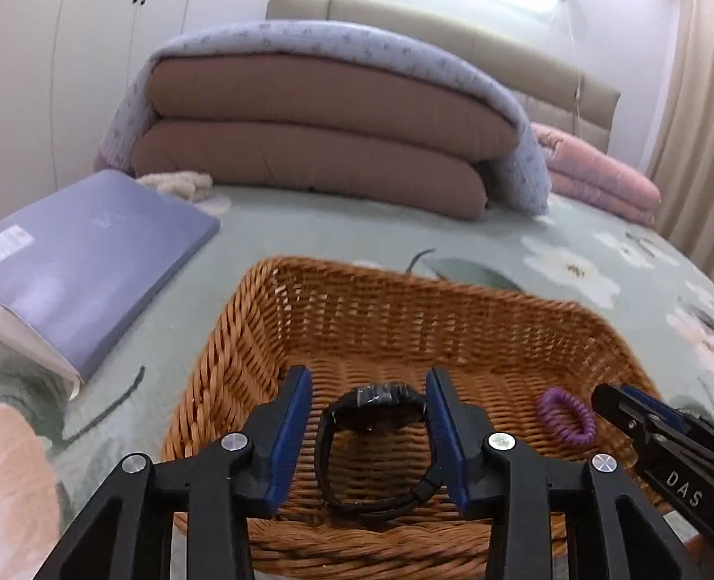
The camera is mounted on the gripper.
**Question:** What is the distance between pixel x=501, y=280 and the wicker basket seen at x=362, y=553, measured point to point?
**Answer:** 381 mm

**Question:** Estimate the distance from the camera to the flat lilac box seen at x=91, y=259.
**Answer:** 238 mm

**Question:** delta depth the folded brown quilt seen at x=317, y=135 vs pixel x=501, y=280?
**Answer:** 86 mm

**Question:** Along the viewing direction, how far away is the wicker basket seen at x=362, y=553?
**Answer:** 92 mm

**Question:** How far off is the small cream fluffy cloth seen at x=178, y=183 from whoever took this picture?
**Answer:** 391 mm

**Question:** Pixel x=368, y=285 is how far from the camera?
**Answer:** 238 mm

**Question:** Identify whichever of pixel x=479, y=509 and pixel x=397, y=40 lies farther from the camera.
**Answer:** pixel x=397, y=40

